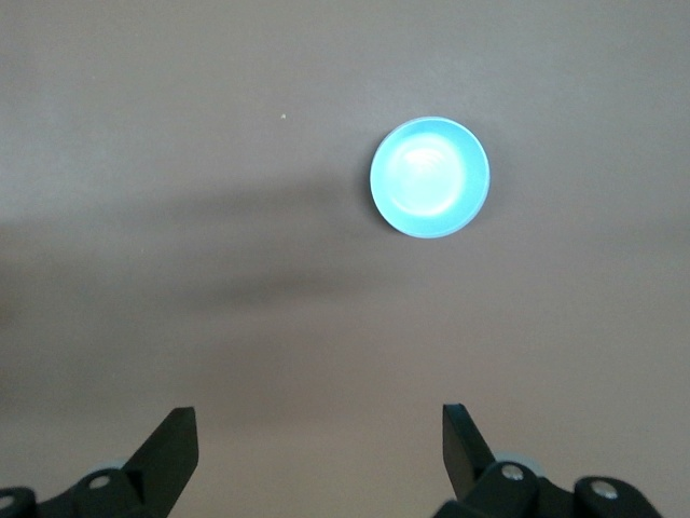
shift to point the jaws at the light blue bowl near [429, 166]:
Right 4.0 inches / up 5.0 inches
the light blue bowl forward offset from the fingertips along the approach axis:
11.9 inches
